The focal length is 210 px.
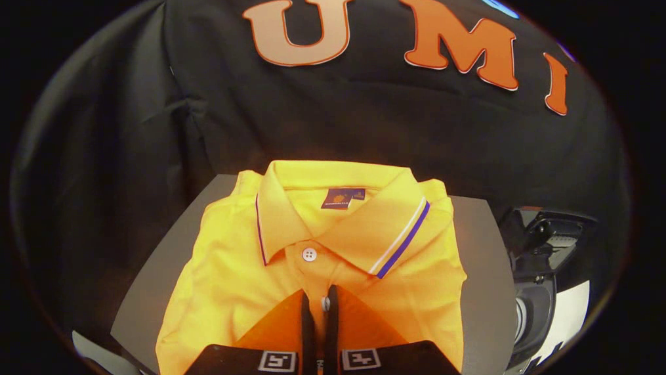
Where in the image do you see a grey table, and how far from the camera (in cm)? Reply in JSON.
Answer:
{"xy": [157, 292], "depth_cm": 14.8}

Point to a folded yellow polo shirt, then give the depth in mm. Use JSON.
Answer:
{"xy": [235, 272], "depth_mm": 151}

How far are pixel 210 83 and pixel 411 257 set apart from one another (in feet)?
2.674

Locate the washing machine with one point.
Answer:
[573, 305]

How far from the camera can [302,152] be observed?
2.352 feet

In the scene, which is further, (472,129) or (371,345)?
(472,129)

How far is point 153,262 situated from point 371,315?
27.8 centimetres

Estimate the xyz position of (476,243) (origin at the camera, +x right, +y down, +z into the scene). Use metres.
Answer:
(0.174, 0.072, 0.203)

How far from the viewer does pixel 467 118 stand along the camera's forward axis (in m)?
0.510

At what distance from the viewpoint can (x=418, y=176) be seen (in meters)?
0.682

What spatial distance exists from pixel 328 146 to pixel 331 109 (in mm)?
146

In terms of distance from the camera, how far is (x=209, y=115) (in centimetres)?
65.1

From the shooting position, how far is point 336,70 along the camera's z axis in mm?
509

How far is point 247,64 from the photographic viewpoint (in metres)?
0.524

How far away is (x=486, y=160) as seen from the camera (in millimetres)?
578

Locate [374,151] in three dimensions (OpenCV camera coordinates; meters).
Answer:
(0.135, -0.133, 0.661)

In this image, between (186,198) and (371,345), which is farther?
(186,198)

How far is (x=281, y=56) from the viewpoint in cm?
49.6

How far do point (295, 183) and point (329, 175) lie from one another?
0.136 feet

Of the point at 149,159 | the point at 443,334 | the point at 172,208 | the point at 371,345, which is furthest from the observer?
the point at 172,208
